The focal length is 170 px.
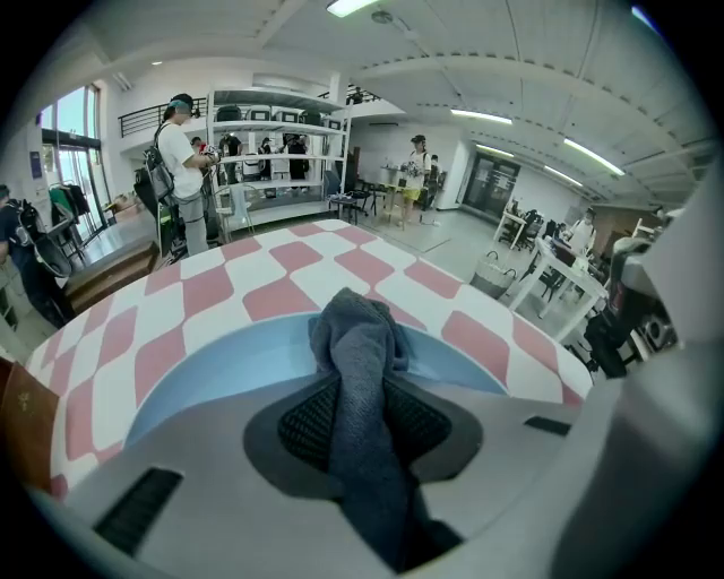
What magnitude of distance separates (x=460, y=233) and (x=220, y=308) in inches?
166.70

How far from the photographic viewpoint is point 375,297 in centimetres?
20.0

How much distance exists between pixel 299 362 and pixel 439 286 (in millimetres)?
208

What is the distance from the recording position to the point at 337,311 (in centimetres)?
11.0

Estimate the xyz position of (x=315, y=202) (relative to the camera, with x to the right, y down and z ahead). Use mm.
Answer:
(-863, -1615, 2974)

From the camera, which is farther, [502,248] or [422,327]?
[502,248]

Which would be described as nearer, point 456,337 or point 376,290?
point 456,337

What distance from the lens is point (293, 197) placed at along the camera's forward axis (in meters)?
2.972

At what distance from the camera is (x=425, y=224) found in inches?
134.45

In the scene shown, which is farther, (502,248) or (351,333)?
(502,248)

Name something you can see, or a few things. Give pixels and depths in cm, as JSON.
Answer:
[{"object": "dark grey-blue towelling cloth", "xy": [359, 374], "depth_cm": 8.4}]

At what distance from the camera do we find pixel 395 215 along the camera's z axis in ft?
9.986

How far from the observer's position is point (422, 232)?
2955mm

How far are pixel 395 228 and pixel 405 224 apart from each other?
1.457ft

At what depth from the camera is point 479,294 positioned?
0.233 metres

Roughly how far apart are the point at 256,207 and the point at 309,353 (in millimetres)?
3146

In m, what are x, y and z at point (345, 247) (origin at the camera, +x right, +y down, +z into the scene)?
(-0.026, -0.072, 0.293)

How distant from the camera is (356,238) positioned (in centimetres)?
33.0
